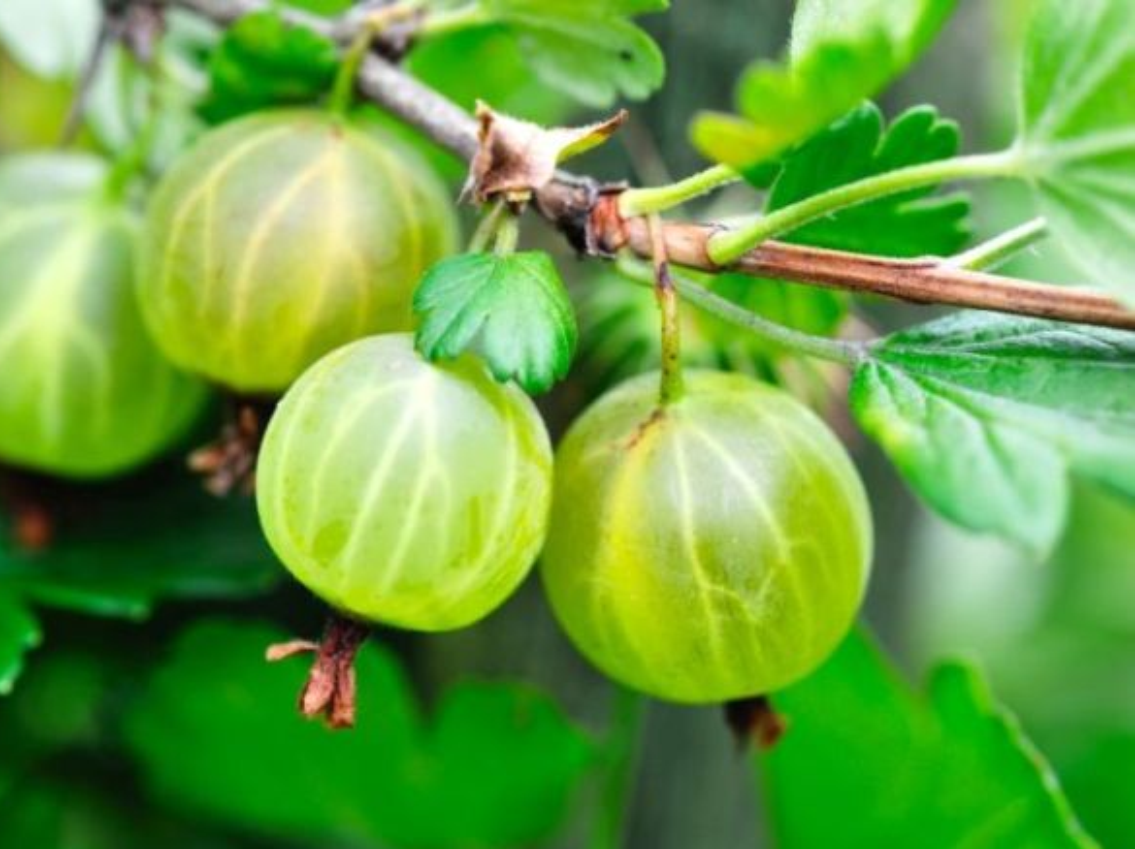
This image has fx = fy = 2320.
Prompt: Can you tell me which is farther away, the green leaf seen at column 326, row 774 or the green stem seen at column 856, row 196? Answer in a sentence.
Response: The green leaf is deeper.

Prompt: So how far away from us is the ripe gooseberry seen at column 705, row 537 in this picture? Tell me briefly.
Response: Depth: 125 millimetres.

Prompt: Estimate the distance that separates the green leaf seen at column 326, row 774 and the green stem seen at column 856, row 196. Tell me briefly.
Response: roughly 84 millimetres

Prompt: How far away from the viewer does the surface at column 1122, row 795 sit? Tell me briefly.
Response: Approximately 190 millimetres.

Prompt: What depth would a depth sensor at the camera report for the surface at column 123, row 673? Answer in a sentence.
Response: I'd say 196 millimetres.

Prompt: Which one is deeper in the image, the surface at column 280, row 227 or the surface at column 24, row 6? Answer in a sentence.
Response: The more distant is the surface at column 24, row 6.

